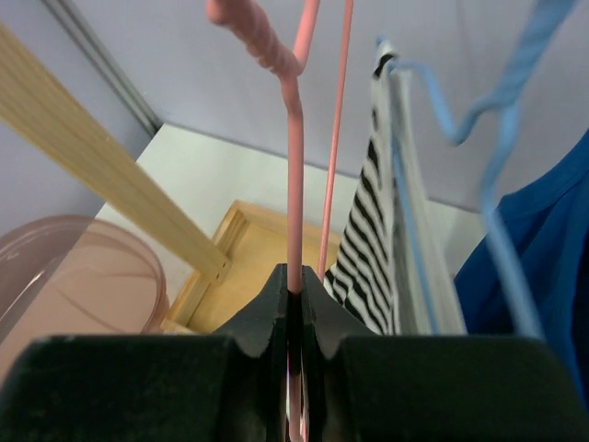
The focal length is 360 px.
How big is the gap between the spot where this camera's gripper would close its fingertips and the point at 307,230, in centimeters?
42.9

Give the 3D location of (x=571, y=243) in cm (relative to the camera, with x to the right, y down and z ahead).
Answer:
(17.2, 1.2, 22.4)

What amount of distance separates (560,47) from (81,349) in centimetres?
41.5

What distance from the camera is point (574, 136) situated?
0.389 metres

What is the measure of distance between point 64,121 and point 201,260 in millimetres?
282

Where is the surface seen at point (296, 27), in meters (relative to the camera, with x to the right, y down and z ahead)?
(-0.002, -0.234, 0.424)

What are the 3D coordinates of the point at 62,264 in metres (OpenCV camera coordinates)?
(-0.443, 0.075, 0.670)

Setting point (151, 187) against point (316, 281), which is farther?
point (151, 187)

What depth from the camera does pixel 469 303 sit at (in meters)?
0.383

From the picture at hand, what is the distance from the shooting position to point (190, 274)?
56.7 cm

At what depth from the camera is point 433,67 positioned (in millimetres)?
390

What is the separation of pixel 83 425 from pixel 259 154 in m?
0.716

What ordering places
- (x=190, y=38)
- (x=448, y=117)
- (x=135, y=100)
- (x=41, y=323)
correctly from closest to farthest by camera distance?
(x=448, y=117) < (x=190, y=38) < (x=41, y=323) < (x=135, y=100)

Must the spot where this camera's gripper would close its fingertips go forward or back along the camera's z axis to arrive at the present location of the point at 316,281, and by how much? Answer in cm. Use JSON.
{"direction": "back", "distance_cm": 3.0}

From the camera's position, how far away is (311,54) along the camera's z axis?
0.453 meters

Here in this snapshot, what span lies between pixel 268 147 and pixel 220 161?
10.5cm

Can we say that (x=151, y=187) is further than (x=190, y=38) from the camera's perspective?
No

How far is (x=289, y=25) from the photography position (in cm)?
42.7

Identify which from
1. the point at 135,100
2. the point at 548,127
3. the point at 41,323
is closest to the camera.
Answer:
the point at 548,127

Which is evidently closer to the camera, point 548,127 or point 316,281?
point 316,281

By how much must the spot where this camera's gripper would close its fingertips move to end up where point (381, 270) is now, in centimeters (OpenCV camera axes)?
(8.3, 2.5, 20.3)

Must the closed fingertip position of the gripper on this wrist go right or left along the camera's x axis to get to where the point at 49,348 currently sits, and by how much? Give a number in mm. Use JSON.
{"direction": "left", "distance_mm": 21}

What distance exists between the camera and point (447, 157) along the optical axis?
50.6cm

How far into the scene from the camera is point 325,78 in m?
0.477

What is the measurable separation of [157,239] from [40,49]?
0.414 meters

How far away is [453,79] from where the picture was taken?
1.287 feet

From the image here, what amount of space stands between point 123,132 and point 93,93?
4.19 inches
